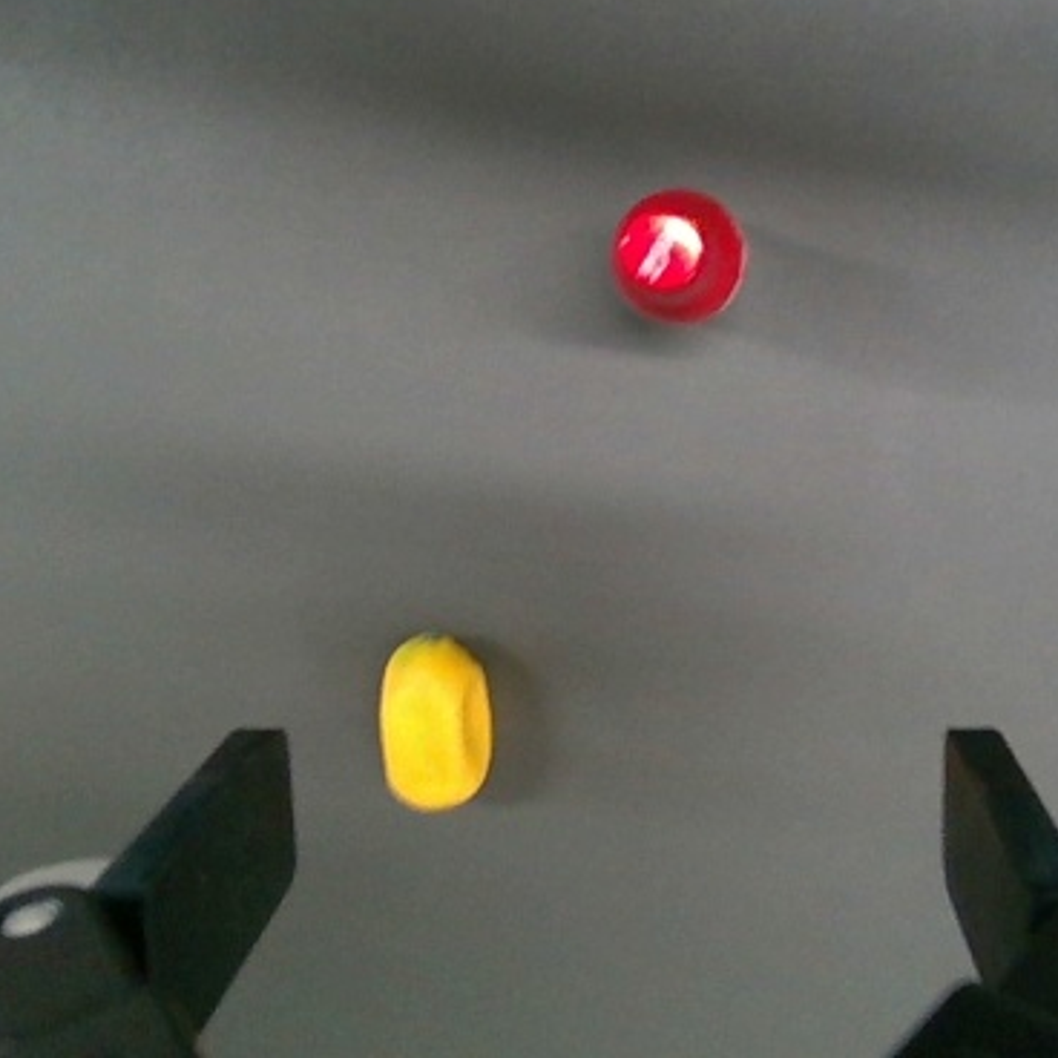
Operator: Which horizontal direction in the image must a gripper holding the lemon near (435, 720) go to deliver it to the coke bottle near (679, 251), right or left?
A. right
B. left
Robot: A. right
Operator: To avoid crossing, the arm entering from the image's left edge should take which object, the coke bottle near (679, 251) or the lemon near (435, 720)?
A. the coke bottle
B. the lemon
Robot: B. the lemon
